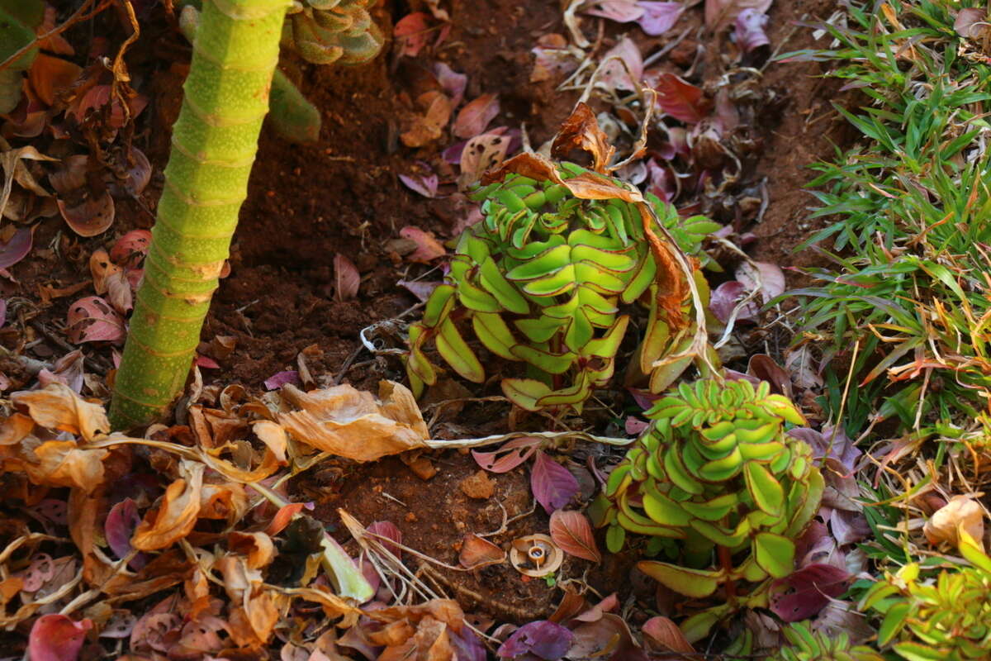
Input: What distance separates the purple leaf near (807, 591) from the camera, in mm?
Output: 699 mm
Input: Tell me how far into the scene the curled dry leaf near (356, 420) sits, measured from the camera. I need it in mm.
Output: 722 mm
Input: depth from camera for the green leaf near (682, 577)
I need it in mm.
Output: 697 mm
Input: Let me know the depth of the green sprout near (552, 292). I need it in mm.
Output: 709 mm
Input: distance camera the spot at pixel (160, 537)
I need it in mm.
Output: 668 mm
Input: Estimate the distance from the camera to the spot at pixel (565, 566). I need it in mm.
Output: 733 mm
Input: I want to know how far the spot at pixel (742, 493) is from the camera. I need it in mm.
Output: 668 mm
